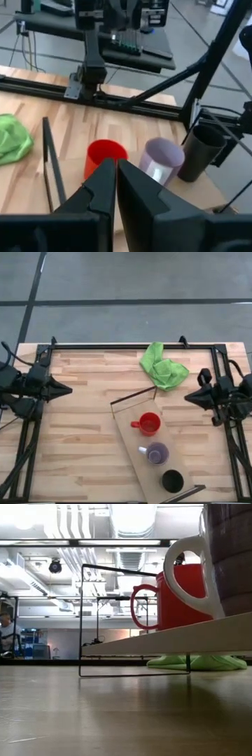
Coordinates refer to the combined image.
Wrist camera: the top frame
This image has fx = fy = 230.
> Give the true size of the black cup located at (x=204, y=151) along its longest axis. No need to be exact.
14 centimetres
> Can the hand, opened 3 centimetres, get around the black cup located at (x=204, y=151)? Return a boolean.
false
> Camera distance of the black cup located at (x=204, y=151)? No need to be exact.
50 centimetres
